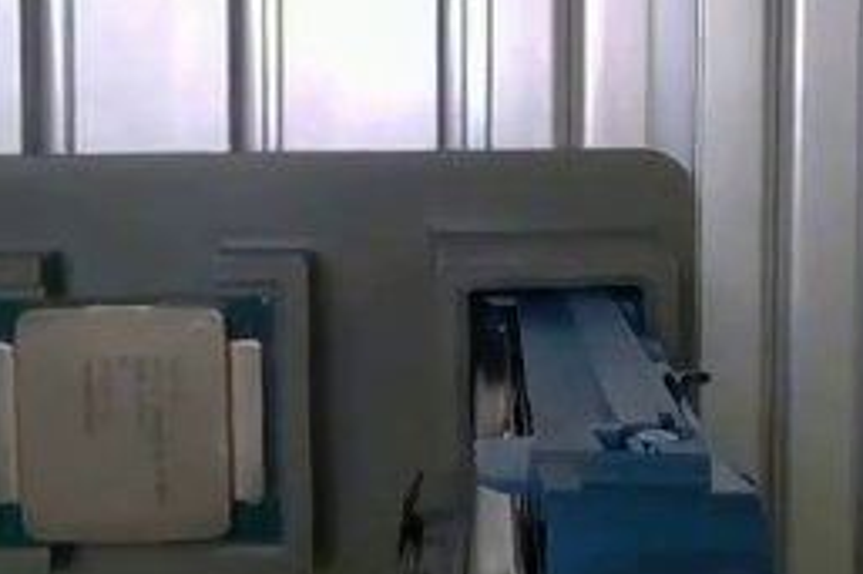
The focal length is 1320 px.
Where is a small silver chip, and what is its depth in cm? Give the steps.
Location: (122, 387)
Edges: (122, 307), (122, 542)
Apparent span = 542 - 307 = 235 px
Physical span ≈ 4.2 cm
Depth = focal length · physical span / apparent span = 1320 · 4.2 / 235 = 23.6 cm
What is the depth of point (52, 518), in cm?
23.1
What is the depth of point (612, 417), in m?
0.14
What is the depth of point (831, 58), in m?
0.25
